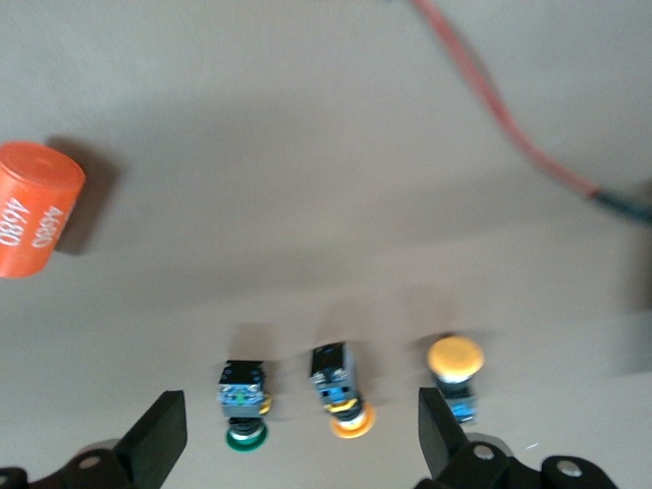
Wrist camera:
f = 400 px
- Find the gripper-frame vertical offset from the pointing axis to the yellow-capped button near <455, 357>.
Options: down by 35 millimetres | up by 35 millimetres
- down by 35 millimetres
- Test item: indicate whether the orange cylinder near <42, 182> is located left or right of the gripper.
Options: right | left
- left
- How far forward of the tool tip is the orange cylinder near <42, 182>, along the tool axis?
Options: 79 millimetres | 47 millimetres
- 79 millimetres
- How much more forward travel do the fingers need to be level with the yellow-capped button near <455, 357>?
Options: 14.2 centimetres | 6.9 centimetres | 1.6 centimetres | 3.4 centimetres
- 14.2 centimetres
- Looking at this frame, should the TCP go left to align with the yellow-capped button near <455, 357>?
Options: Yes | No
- No
